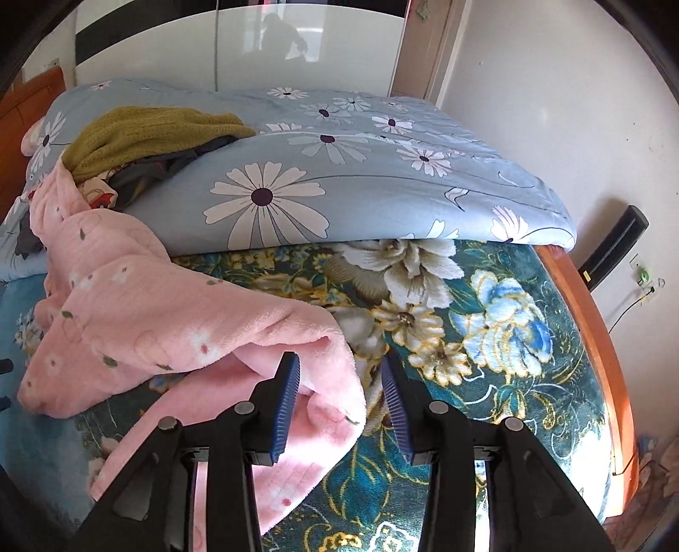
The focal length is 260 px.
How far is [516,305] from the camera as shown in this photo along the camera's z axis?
34.7 cm

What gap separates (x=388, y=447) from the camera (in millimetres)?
236

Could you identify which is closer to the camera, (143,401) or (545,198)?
(143,401)

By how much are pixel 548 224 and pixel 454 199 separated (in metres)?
0.264

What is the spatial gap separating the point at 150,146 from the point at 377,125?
0.574m

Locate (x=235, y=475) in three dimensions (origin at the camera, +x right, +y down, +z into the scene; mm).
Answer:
(-26, 47, 50)

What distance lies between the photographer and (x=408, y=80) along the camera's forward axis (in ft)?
8.034

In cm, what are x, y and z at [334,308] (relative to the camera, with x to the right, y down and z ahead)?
(-0.5, 2.1, 33.1)

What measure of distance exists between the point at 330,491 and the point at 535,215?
60.8 centimetres

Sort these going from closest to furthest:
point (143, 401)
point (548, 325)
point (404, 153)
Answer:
point (143, 401)
point (548, 325)
point (404, 153)

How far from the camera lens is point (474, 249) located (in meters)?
0.410

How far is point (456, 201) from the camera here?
394 mm

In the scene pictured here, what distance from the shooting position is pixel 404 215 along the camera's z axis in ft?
1.241

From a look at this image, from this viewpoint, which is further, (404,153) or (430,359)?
(404,153)

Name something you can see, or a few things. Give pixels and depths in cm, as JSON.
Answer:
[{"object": "olive knit", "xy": [149, 131], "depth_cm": 30.9}, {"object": "blue daisy quilt", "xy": [339, 169], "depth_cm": 42.1}]

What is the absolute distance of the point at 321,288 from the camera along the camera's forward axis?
1.135ft

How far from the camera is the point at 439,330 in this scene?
12.68 inches

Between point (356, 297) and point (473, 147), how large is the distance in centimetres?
61.1
